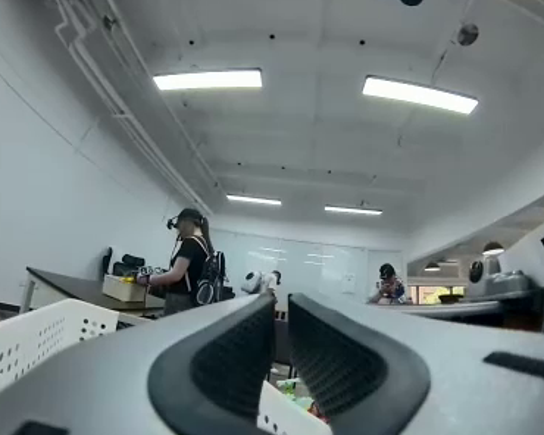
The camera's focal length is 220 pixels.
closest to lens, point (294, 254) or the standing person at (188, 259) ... The standing person at (188, 259)
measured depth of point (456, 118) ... 258cm
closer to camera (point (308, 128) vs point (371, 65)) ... Point (371, 65)
